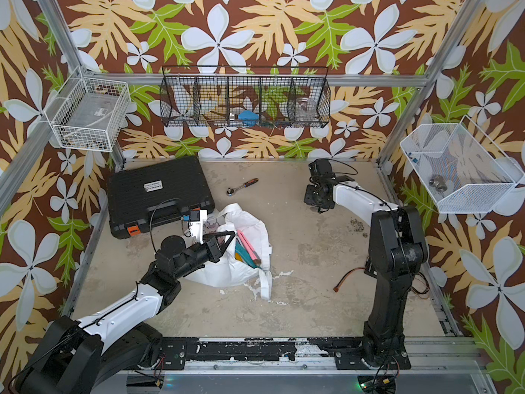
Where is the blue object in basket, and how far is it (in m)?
(249, 118), 0.961 m
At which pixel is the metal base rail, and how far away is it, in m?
(198, 354), 0.767 m
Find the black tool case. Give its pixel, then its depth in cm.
(140, 198), 99.6 cm
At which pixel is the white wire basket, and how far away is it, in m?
(89, 113), 0.865 m
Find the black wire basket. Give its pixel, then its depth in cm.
(200, 102), 100.7 cm
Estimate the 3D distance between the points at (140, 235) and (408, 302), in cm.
91.8
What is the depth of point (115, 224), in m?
0.936
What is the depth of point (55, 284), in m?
0.827
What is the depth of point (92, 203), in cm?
104.6
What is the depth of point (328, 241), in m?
0.985
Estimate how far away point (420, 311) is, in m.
0.834
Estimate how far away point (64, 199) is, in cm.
87.2
